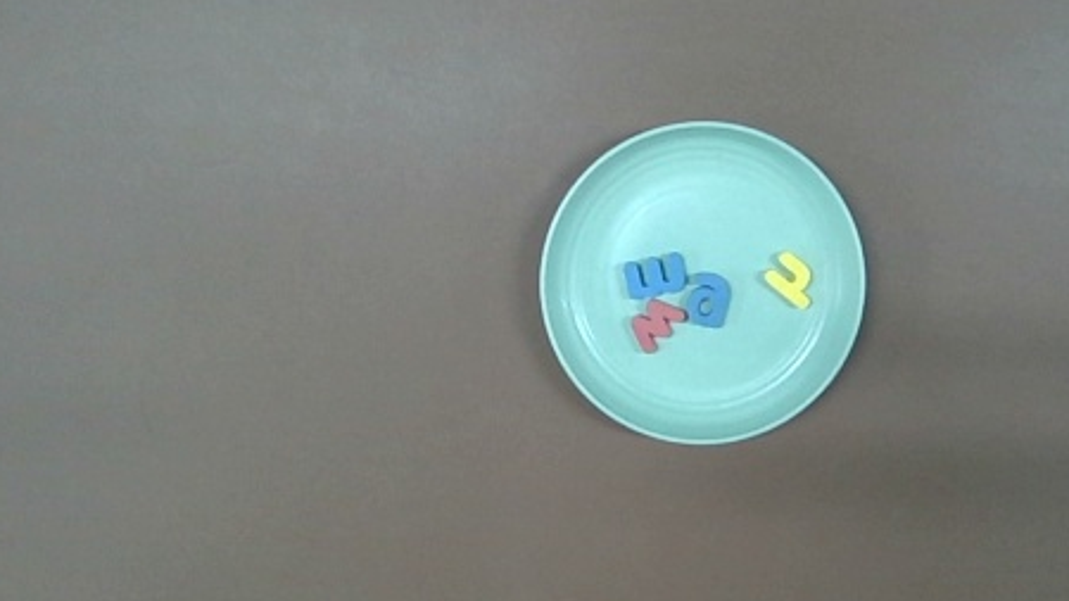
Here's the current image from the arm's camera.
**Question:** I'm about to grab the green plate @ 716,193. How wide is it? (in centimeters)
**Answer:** approx. 19.9 centimeters

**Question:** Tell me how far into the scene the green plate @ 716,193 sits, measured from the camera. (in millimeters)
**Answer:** approx. 578 millimeters

